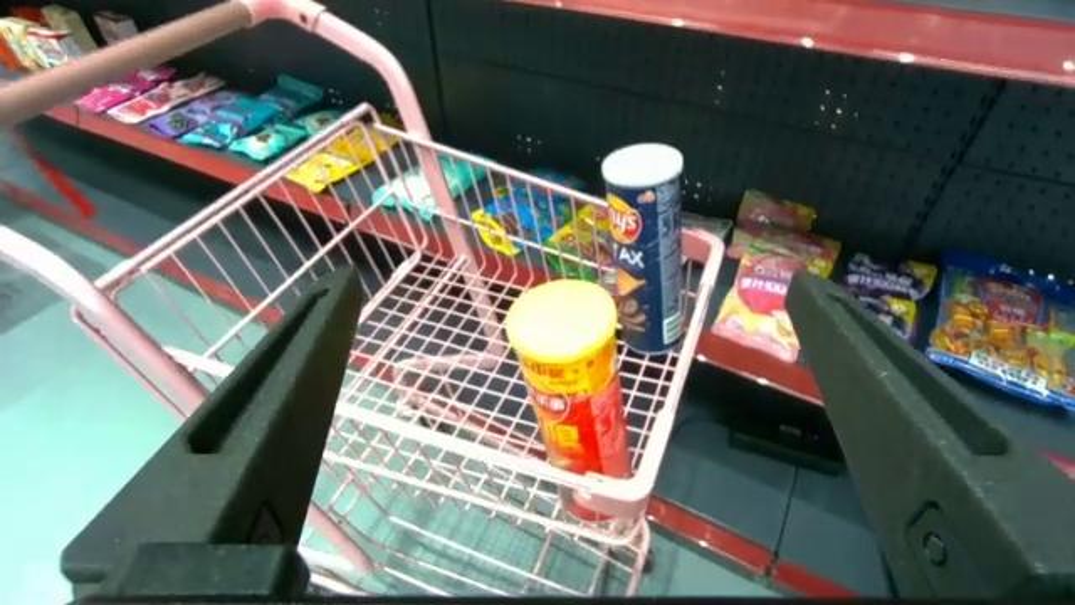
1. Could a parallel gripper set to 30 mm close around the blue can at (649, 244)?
no
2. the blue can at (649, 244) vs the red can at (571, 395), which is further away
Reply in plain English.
That would be the blue can.
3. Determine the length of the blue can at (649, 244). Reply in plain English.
close to 210 mm
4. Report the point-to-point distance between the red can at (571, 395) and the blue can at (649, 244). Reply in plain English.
About 202 mm apart.
